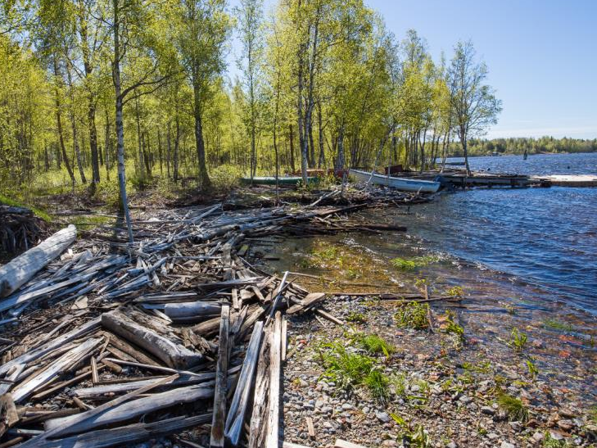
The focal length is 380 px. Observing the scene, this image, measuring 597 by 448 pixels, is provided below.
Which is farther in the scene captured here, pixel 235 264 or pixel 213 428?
pixel 235 264

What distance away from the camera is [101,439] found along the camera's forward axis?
16.4 ft

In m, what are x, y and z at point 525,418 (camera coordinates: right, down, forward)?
(3.55, 3.07, 6.75)

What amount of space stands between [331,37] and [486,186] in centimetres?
3200

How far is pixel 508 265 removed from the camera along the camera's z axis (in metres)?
15.4

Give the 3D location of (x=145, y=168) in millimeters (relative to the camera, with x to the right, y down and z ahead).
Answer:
(-17966, -6533, 42747)

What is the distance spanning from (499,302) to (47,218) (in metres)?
15.3

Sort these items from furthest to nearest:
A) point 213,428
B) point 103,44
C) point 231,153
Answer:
point 231,153 > point 103,44 > point 213,428

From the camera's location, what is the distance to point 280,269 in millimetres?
12902

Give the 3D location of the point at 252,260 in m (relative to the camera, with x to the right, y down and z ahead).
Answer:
(-1.67, 1.28, 13.52)

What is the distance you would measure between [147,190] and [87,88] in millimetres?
9882

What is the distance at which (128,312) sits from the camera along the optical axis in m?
7.93

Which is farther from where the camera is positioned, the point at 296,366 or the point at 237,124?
the point at 237,124

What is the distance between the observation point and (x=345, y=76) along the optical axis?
27782 mm

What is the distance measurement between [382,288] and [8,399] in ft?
30.5

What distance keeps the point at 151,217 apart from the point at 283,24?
19.0 meters

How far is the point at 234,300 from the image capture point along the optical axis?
30.0 ft

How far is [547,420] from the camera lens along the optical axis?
22.2 ft

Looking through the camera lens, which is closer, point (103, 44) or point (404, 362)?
point (404, 362)

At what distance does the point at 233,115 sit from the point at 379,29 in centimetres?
2243

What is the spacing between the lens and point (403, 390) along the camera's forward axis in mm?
6931

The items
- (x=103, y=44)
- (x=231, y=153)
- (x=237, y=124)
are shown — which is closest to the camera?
(x=103, y=44)

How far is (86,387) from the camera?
5.90m
